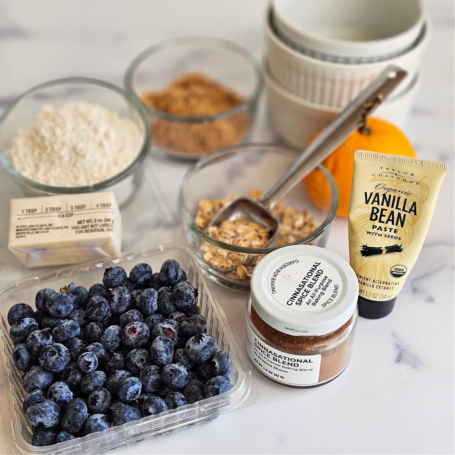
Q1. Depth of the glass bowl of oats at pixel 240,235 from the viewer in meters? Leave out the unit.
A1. 0.510

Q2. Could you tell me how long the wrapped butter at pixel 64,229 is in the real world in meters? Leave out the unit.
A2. 0.064

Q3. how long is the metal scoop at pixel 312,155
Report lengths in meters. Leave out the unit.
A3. 0.152

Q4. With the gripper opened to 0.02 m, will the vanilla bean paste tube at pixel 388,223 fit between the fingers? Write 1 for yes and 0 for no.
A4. 0

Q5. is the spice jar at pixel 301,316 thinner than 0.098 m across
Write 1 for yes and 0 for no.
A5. 1

